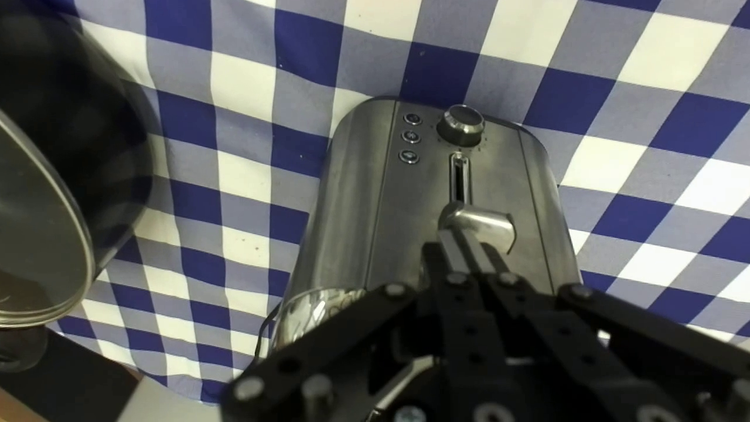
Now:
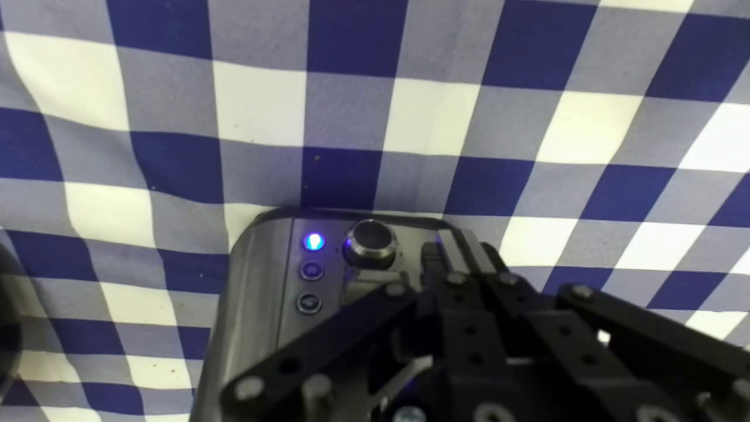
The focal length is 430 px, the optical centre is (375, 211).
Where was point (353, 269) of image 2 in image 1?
[444, 141]
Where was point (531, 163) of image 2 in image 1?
[612, 82]
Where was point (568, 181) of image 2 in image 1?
[644, 105]
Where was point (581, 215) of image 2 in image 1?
[650, 143]
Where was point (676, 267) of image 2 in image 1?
[736, 212]
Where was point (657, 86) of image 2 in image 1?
[746, 16]
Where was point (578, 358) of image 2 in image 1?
on the gripper
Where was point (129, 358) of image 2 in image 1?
[224, 230]
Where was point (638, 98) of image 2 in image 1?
[724, 27]
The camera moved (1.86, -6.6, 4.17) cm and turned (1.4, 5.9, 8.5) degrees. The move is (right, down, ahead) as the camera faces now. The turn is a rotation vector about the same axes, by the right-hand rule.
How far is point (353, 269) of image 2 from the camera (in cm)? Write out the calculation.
Match in image 1: (444, 141)
Lens distortion: small
Without the rotation = (444, 141) rotated by (-1.4, -5.9, -8.5) degrees = (389, 146)
Disparity in y = 146 - 269 = -123 px
Pixels from centre = 146 - 211 = -65 px
Depth = (focal length * move down - pixels from centre * move ahead) / disparity = (430 * (-6.6) - (-65) * 4.17) / (-123) = (-2838 - (-271.05)) / (-123) = -2566.95 / (-123) = 20.9 cm
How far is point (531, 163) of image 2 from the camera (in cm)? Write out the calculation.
Match in image 1: (612, 82)
Lens distortion: small
Without the rotation = (612, 82) rotated by (-1.4, -5.9, -8.5) degrees = (537, 70)
Disparity in y = 70 - 163 = -93 px
Pixels from centre = 70 - 211 = -141 px
Depth = (focal length * move down - pixels from centre * move ahead) / disparity = (430 * (-6.6) - (-141) * 4.17) / (-93) = (-2838 - (-587.97)) / (-93) = -2250.03 / (-93) = 24.2 cm
